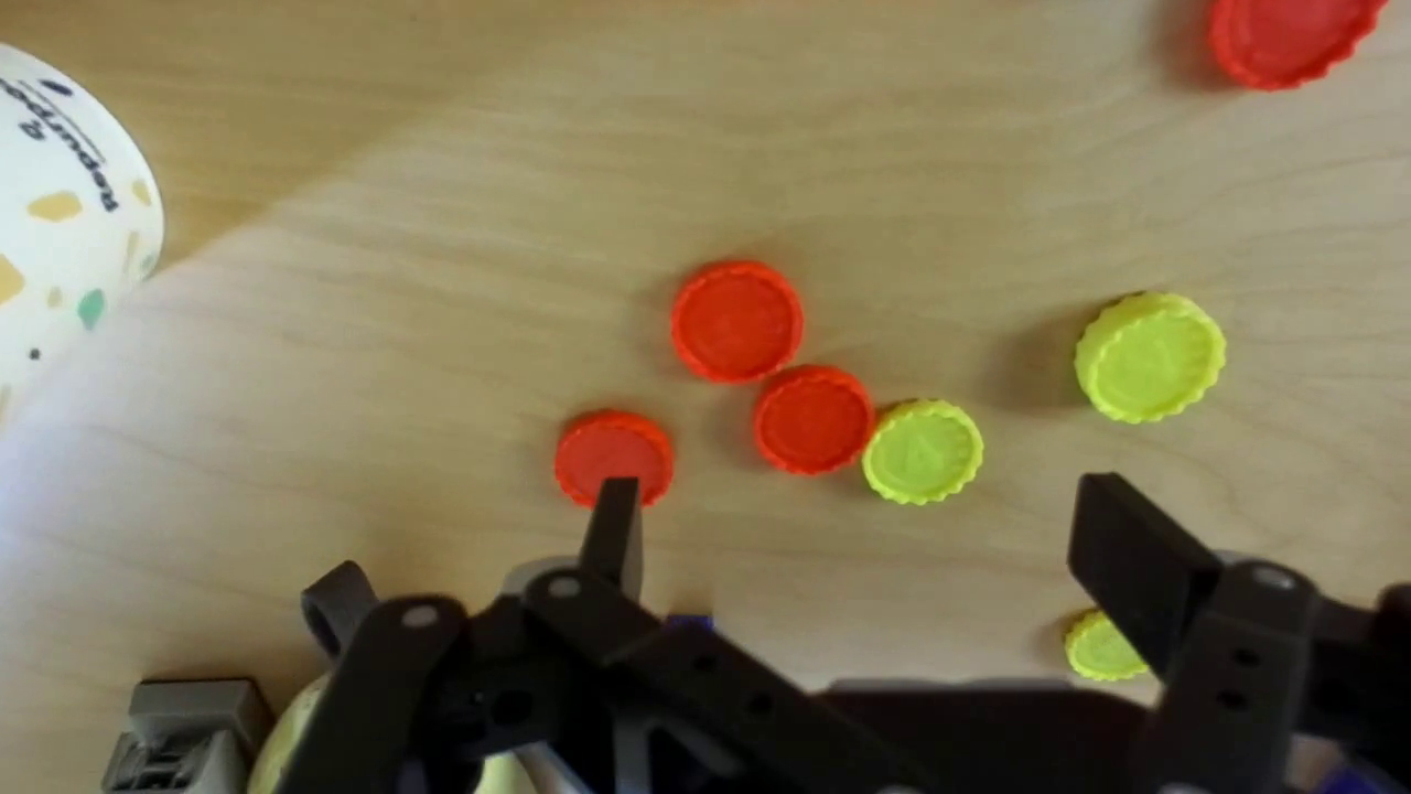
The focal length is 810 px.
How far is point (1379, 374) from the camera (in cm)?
21.2
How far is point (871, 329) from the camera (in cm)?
20.3
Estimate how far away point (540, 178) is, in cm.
17.9
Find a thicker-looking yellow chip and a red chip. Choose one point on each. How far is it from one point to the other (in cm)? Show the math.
Thicker-looking yellow chip: at (1151, 360), depth ≈ 19.7 cm
Red chip: at (814, 421), depth ≈ 21.1 cm
Difference across the image ≈ 8.2 cm
Depth difference = 21.1 - 19.7 = 1.4 cm
Total distance = √(difference across the image² + depth difference²) = √(8.2² + 1.4²) = 8.3 cm
